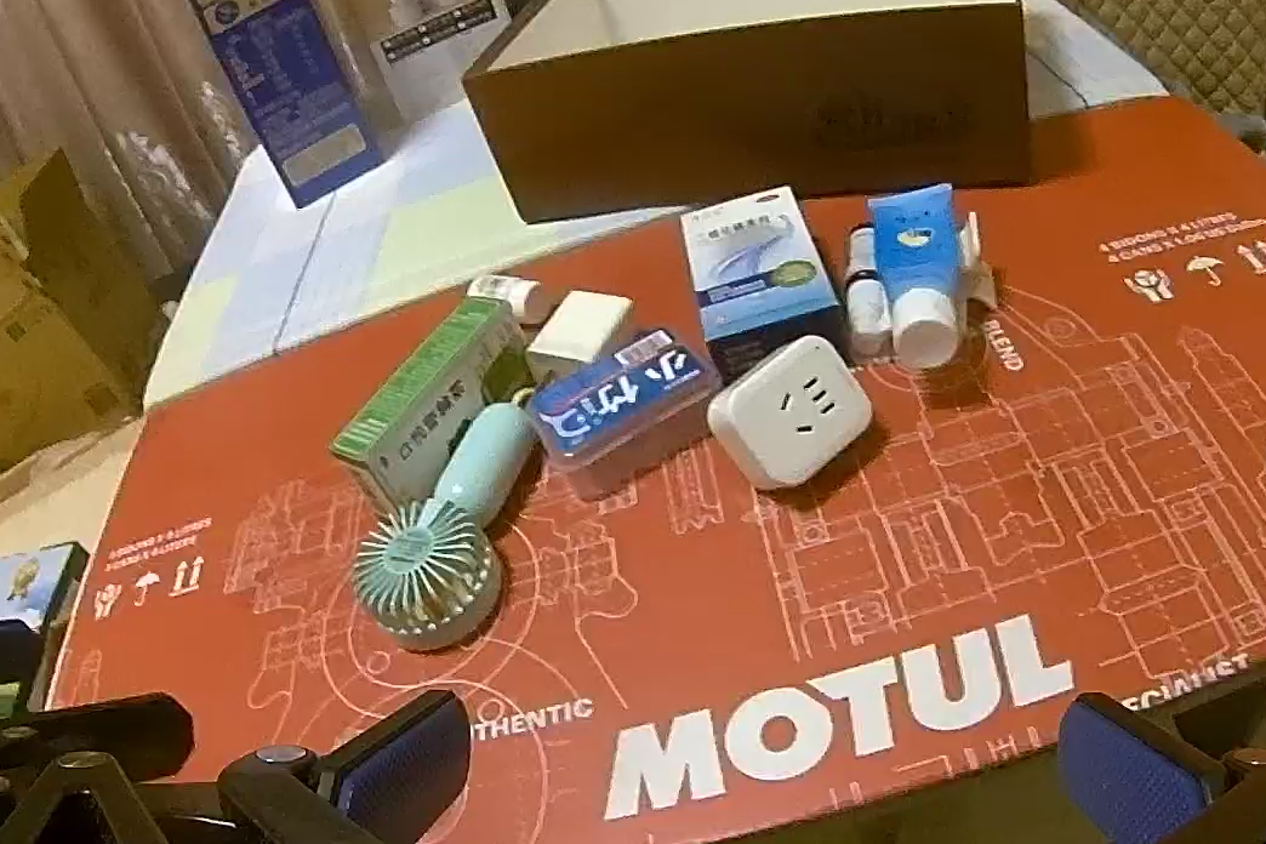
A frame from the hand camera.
Going straight from the blue tube @ (916, 252) to the green box @ (422, 410) covers 25.1 centimetres.
Depth comparison of the blue floss case and the open brown box @ (768, 131): the farther is the open brown box.
The white plug adapter has a width of 6.4 centimetres.
The vector from the blue floss case @ (622, 398) to the blue-white carton @ (762, 271) has a length of 9.7 centimetres.
Relative to the camera, the white plug adapter sits at a depth of 37.8 centimetres.
The straight-line distance between the teal hand fan @ (434, 562) and the open brown box @ (768, 131) is 31.8 centimetres.
